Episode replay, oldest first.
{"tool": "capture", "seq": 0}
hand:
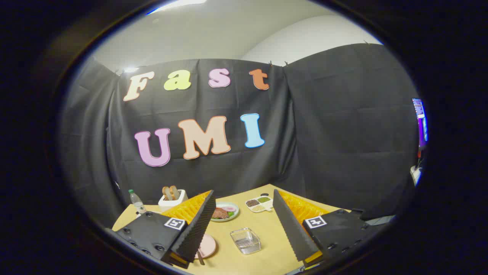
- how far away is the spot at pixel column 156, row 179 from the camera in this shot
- Around 0.712 m
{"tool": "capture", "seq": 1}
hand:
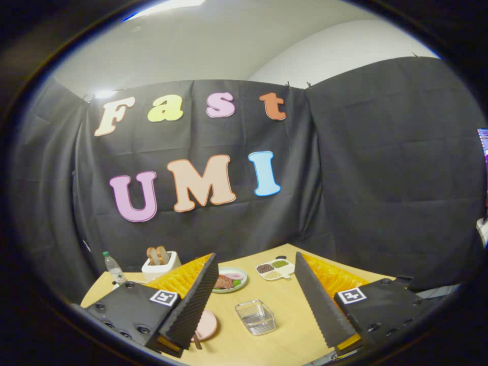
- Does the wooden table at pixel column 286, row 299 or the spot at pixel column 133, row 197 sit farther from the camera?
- The spot at pixel column 133, row 197
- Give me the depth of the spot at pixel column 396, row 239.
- Around 0.547 m
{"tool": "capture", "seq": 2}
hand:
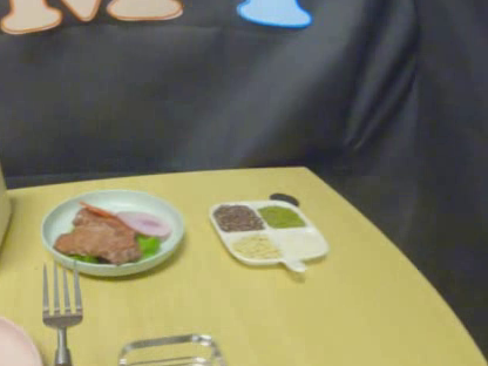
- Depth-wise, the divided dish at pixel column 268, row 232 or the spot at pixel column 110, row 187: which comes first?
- The divided dish at pixel column 268, row 232
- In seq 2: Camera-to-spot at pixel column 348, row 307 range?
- Around 0.468 m
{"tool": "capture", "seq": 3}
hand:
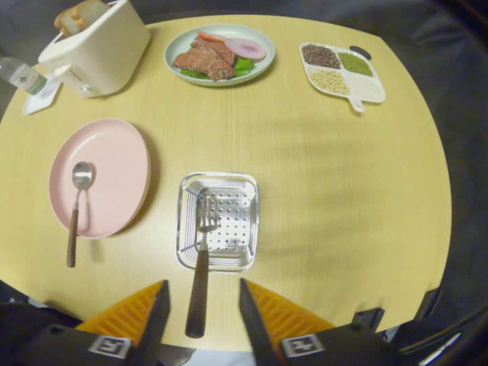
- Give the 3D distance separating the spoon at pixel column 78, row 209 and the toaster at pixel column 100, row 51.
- Around 0.299 m
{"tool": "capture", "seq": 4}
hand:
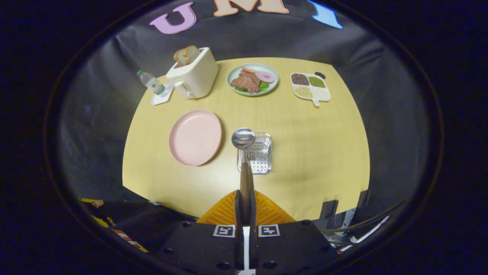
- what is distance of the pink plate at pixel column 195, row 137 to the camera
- Around 0.406 m
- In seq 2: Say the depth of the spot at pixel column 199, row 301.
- Around 0.437 m
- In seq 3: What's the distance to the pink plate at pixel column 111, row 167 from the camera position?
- Around 0.317 m
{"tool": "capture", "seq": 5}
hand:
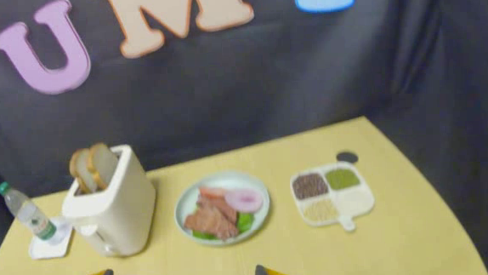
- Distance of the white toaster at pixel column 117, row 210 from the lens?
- Around 0.445 m
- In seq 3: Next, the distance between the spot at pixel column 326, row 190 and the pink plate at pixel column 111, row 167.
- Around 0.339 m
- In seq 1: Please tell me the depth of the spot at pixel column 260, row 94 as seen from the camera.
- Around 1.086 m
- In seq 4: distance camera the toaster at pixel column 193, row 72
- Around 0.321 m
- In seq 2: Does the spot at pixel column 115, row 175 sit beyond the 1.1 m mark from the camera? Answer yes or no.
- No
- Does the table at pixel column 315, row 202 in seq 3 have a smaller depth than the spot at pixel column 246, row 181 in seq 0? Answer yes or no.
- Yes
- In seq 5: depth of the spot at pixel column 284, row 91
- Around 0.759 m
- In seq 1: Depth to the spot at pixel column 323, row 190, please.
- Around 1.025 m
